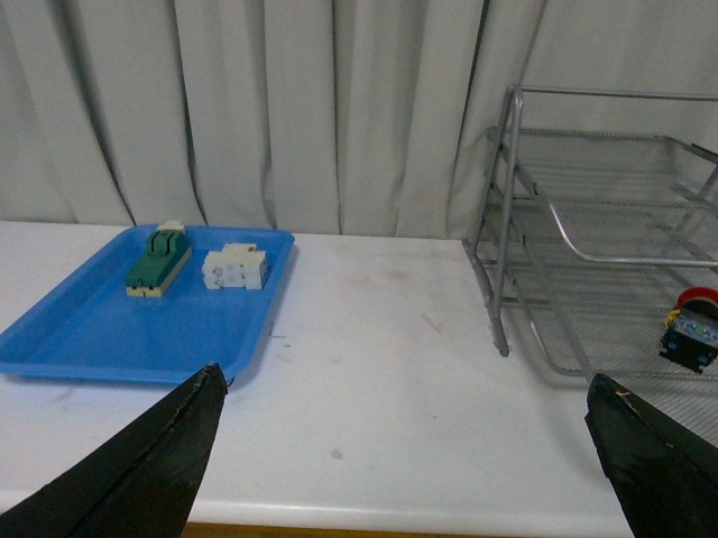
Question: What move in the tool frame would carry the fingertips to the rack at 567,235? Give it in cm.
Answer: 16.7 right / 8.9 down / 26.4 forward

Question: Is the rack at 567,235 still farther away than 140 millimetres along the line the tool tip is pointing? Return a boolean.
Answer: true

